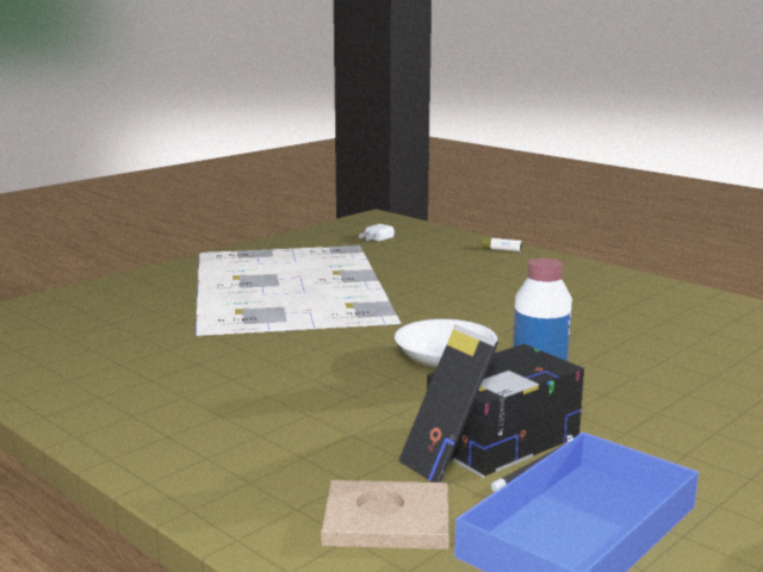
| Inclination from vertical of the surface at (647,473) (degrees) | 0 |
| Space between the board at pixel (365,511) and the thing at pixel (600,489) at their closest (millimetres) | 8 |
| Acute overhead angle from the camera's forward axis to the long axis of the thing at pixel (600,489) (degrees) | 41 |
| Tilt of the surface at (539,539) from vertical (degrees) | 90 |
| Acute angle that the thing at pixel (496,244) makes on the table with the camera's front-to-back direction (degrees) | 71 |
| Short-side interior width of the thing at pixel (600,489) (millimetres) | 86 |
